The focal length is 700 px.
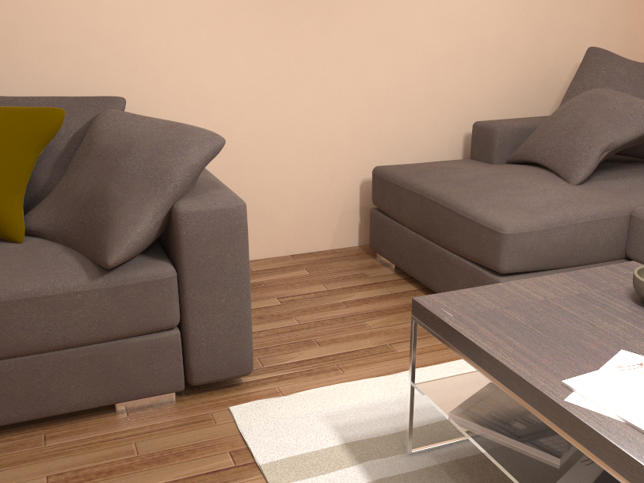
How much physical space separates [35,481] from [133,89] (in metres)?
2.11

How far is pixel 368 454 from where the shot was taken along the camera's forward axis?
228cm

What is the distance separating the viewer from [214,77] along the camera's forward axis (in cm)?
374

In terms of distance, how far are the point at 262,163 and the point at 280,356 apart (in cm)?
139

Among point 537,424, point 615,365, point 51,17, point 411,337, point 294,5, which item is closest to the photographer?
point 615,365

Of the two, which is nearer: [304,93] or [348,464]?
[348,464]

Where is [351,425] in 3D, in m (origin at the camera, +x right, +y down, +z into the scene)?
(0.10, 0.64, 2.44)

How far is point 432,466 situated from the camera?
222 cm

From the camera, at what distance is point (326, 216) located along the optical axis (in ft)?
13.9

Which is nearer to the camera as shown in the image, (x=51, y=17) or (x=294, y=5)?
(x=51, y=17)

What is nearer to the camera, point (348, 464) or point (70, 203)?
point (348, 464)

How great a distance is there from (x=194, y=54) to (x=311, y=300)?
1.42 metres

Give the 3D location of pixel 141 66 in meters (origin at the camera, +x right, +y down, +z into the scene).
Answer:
(-0.92, -0.89, 3.59)

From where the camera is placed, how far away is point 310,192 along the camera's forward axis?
414 cm

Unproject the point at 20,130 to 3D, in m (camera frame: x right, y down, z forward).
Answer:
(-1.14, -0.42, 2.63)

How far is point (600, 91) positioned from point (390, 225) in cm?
128

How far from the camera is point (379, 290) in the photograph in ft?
12.0

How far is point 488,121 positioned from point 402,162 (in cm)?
56

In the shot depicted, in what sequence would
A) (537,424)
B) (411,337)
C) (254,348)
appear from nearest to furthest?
1. (537,424)
2. (411,337)
3. (254,348)

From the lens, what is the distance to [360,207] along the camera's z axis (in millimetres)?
4300

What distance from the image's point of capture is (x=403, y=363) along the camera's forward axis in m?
2.90

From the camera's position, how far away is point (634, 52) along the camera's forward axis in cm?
475

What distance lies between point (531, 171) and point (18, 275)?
2498 mm
